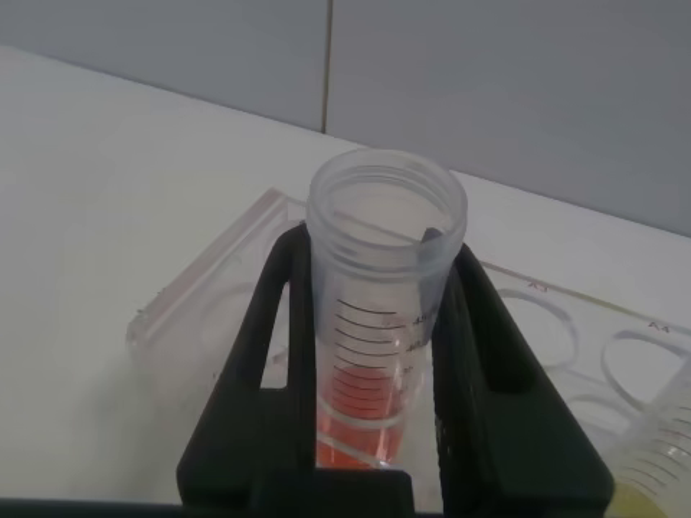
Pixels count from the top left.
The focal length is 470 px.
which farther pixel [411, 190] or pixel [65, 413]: pixel [65, 413]
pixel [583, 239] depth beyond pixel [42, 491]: 136 mm
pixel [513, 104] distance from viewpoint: 301 mm
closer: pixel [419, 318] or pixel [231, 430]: pixel [231, 430]
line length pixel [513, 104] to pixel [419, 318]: 241 mm
